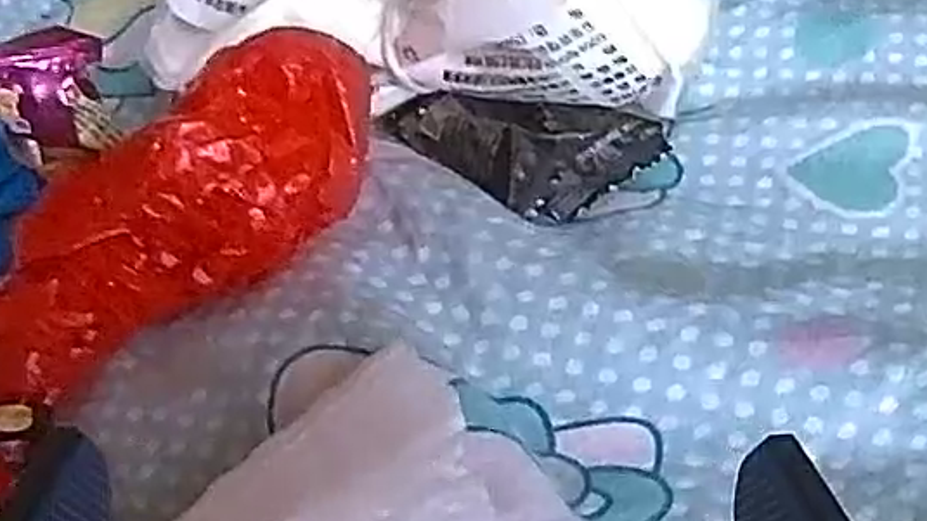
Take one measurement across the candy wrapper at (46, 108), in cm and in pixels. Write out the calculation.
True size: about 3.0 cm
Edges: (24, 35), (60, 155)
Size in pixels = sqrt((60 - 24)^2 + (155 - 35)^2) = 125 px
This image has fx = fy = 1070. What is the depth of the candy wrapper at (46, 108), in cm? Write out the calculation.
Distance = focal length * true size / size in pixels = 1070 * 3.0 / 125 = 25.7 cm
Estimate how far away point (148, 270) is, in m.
0.23
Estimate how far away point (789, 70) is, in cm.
27.6
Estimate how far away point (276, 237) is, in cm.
22.3
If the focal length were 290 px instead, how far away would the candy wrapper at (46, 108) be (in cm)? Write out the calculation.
Distance = focal length * true size / size in pixels = 290 * 3.0 / 125 = 7.0 cm
